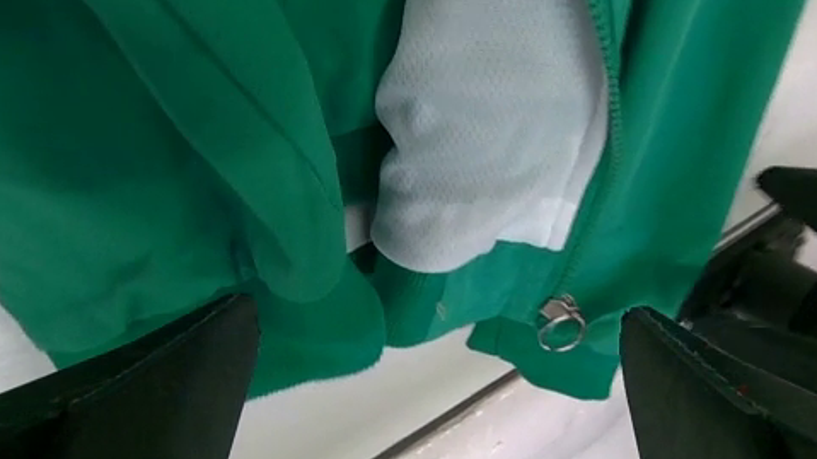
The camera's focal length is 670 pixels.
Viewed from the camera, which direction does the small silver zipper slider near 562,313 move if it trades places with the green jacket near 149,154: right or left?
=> left
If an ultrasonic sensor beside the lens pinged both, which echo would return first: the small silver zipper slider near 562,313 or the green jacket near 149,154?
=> the green jacket
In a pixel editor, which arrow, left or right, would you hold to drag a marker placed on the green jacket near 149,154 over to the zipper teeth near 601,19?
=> right
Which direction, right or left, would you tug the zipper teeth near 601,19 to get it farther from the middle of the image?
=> right
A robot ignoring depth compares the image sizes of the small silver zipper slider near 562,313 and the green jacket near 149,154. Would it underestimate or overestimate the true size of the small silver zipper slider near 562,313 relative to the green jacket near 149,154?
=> underestimate
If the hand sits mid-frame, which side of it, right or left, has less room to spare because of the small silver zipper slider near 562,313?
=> right
